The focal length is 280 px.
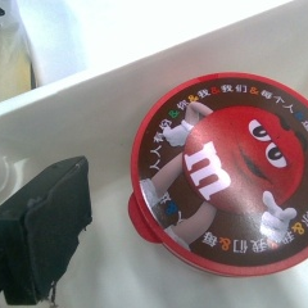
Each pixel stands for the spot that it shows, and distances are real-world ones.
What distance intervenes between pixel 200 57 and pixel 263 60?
3.8 centimetres

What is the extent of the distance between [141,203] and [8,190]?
51mm

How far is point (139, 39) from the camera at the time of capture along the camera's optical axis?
0.204 metres

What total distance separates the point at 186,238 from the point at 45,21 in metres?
0.206

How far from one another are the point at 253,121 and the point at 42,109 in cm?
6.6

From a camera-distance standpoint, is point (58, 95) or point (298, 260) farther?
point (58, 95)

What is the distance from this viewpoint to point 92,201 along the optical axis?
0.154m

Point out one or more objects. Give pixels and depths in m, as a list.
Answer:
- white plastic box [71,90]: 0.091 m
- round red tin [239,173]: 0.076 m

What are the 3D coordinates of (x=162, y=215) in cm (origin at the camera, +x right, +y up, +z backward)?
(0.2, -1.7, -7.7)

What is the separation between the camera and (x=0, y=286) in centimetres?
6.4

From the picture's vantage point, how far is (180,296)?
0.133m

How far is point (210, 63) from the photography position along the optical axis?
10.9 cm

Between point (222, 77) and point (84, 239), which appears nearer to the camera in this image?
point (222, 77)

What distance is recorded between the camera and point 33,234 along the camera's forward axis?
0.215ft

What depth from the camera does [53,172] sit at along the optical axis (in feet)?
0.276

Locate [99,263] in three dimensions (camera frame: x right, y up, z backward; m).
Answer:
(-0.027, -0.055, -0.142)

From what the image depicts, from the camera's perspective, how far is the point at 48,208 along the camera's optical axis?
71 mm

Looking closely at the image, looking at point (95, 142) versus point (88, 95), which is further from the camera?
point (95, 142)
